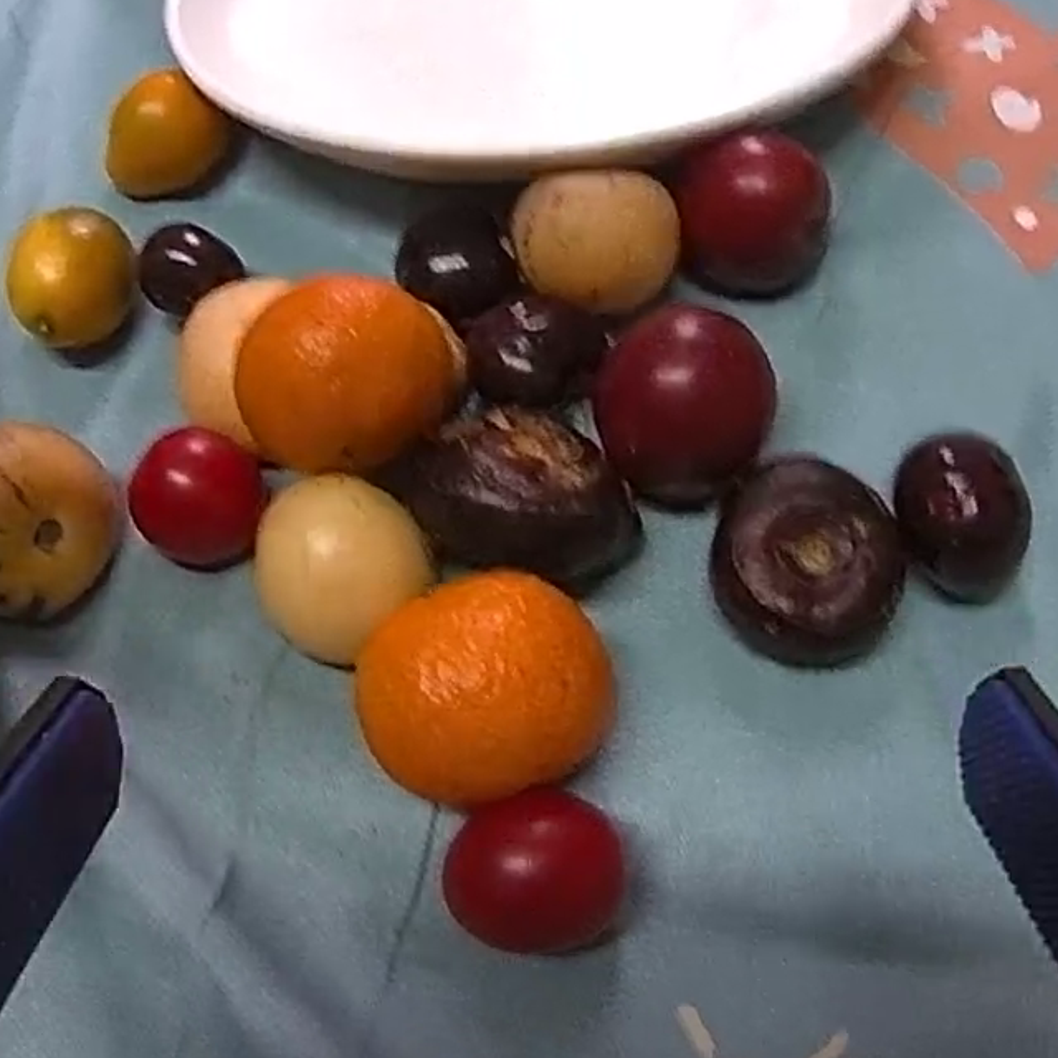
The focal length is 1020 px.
Q: Ignoring how they appear in the image, which is bigger: the orange located at (486, 690) or the small red fruit located at (541, 862)?
A: the orange
Q: In the displayed image, does the orange located at (486, 690) lie down or up relative to the small red fruit located at (541, 862)?
A: up
